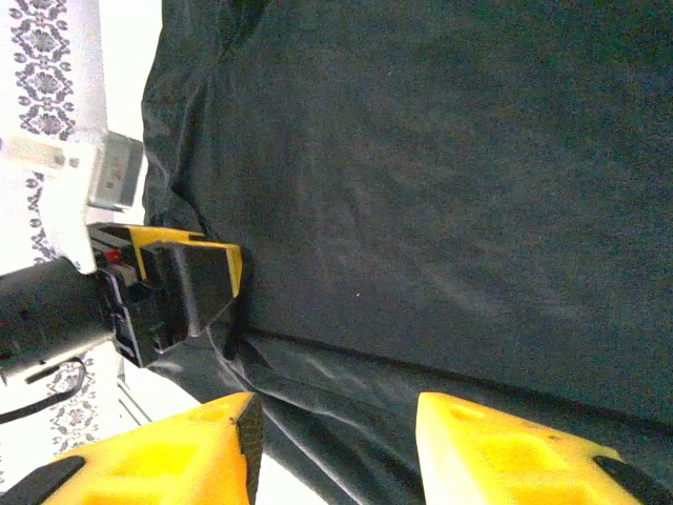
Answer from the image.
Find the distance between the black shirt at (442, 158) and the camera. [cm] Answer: Around 20.3 cm
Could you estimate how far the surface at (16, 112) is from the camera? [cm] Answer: Around 59.8 cm
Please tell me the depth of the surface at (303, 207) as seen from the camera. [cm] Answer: Around 28.6 cm
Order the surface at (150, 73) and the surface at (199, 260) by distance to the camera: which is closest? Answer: The surface at (199, 260)
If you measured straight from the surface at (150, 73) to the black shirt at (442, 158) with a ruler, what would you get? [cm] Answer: Around 39.4 cm
